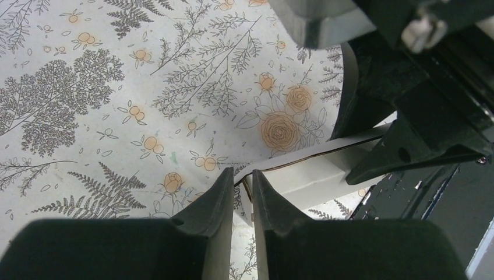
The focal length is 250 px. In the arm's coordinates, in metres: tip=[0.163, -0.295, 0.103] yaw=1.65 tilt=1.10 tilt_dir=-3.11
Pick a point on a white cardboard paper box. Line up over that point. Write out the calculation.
White cardboard paper box: pixel (306, 179)
Going straight down, the gripper lands at: (235, 184)
Gap right in the image ≈ 0.043 m
Gap up in the image ≈ 0.000 m
Image right, in the arm's axes = (cos(yaw), sin(yaw)) = (cos(1.65), sin(1.65)) = (-0.079, 0.997)
Image up, in the arm's axes = (-sin(yaw), cos(yaw)) = (-0.997, -0.079)
Move = gap right × image right + gap up × image up = 0.043 × (-0.079, 0.997) + 0.000 × (-0.997, -0.079) = (-0.003, 0.043) m
New position = tip + move = (0.163, -0.295) + (-0.003, 0.043) = (0.160, -0.252) m
Length of the move = √((-0.003)² + 0.043²) = 0.043 m
Lined up to begin with (within 0.02 m)? 0.043 ≥ 0.02, so no
